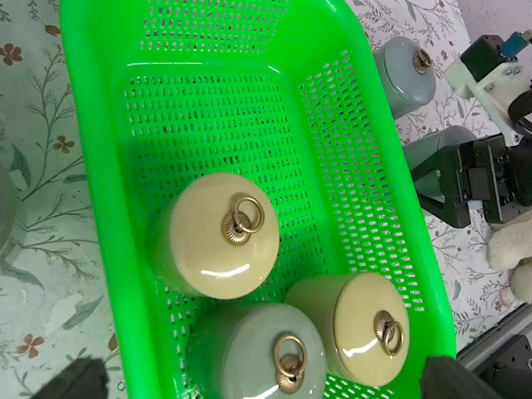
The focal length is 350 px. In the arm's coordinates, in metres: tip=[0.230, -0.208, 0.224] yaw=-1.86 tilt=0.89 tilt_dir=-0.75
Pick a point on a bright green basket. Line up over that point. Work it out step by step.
Bright green basket: pixel (222, 64)
Where the gripper would land: (142, 322)
Error right in the picture: about 0.055 m
Error up in the picture: about 0.233 m
Picture right, in the arm's axes = (cos(yaw), sin(yaw)) = (cos(-1.86), sin(-1.86)) = (-0.285, -0.958)
Picture up, in the arm's axes = (-sin(yaw), cos(yaw)) = (0.958, -0.285)
Move = error right * picture right + error up * picture up = 0.055 * (-0.285, -0.958) + 0.233 * (0.958, -0.285) = (0.208, -0.119) m
Goal = tip + move = (0.230, -0.208) + (0.208, -0.119) = (0.438, -0.327) m
Distance to move = sqrt(0.208^2 + (-0.119)^2) = 0.240 m
Lined up before the move (within 0.02 m)? 0.240 >= 0.02, so no
